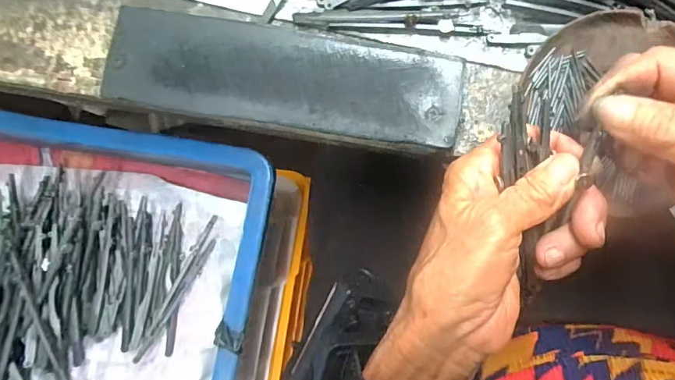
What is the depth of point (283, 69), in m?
0.27
